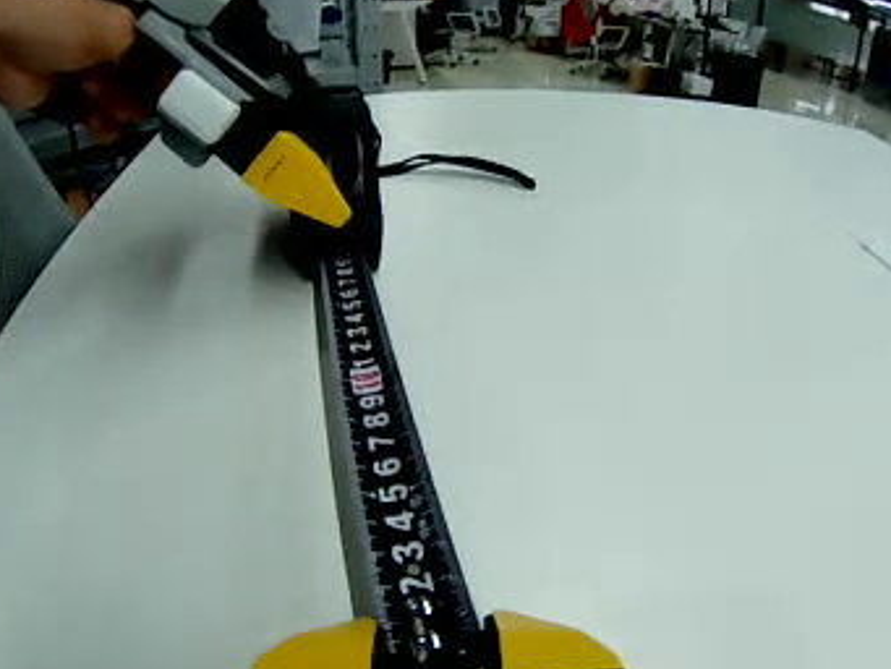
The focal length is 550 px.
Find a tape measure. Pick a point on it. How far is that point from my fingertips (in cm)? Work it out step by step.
Where the fingertips would meet: at (460, 612), depth ≈ 12.5 cm
Tape measure: at (408, 586), depth ≈ 12.4 cm
Ahead = object depth - fingertip depth = 12.4 - 12.5 = -0.1 cm
Right of the fingertips ≈ -1.2 cm
Down from the fingertips ≈ -0.7 cm
Distance = √(ahead² + right² + down²) = √((-0.1)² + (-1.2)² + (-0.7)²) = 1.4 cm
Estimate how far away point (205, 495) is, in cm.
16.6
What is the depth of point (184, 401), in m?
0.200
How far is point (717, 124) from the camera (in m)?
0.571
